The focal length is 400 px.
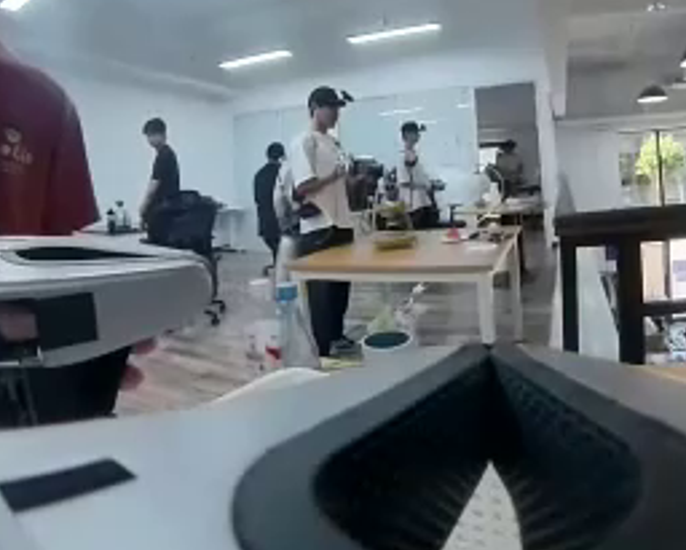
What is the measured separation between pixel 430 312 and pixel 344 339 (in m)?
1.045

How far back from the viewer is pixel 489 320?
5.175ft

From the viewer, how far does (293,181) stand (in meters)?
2.451

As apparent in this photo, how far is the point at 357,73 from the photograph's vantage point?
545.3cm

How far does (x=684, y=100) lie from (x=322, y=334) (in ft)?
19.415

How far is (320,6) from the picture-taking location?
493.5 cm

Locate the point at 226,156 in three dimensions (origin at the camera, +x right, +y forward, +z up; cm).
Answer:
(-196.9, 673.8, 182.4)

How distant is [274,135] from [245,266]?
2.037 m

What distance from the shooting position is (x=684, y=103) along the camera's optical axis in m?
4.136

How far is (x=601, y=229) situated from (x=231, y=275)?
5.166 m

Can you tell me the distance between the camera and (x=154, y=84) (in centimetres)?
554.9

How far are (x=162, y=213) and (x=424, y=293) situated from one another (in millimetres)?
2435

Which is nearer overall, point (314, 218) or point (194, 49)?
point (314, 218)

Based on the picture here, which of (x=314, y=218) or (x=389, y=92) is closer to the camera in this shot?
(x=314, y=218)

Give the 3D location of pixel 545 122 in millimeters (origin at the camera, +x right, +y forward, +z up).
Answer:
(2584, 4571, 1935)

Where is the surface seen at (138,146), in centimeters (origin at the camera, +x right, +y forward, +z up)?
(-290.7, 557.3, 158.7)

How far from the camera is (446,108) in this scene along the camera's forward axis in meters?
5.008

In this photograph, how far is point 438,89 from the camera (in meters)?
4.998

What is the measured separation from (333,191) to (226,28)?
490.2 centimetres

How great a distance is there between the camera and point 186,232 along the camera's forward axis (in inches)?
136.12
